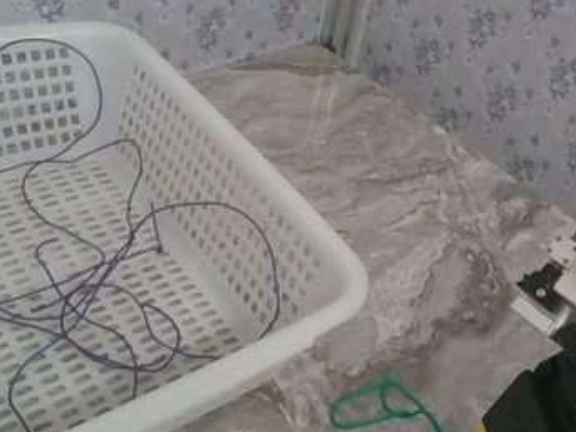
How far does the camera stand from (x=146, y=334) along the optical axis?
1.514ft

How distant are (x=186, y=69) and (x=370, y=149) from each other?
230 millimetres

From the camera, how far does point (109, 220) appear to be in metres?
0.539

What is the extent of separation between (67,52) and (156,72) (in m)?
0.078

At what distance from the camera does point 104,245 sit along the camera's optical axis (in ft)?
1.696

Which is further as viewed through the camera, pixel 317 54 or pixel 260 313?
pixel 317 54

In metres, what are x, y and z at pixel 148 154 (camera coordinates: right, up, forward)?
(-0.109, 0.048, 0.554)

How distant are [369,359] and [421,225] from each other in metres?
0.173

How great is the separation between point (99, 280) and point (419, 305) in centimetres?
24.2

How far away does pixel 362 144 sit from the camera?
69.0 cm

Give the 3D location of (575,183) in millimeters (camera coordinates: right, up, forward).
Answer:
(328, 39, 715)

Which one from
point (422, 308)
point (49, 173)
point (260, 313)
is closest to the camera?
point (260, 313)

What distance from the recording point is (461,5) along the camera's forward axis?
751 millimetres

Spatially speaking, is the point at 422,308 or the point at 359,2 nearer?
the point at 422,308

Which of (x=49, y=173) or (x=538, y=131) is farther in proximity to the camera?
(x=538, y=131)

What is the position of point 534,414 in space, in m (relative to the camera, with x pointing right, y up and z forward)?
(0.121, -0.098, 0.306)

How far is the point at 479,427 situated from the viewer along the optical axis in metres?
0.329

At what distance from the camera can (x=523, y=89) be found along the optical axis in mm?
726

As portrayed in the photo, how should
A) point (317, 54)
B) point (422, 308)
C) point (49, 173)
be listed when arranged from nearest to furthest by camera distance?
point (422, 308)
point (49, 173)
point (317, 54)

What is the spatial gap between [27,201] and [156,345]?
164mm

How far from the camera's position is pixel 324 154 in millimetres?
665

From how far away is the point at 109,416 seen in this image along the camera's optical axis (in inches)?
11.91

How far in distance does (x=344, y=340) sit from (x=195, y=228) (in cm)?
14.1
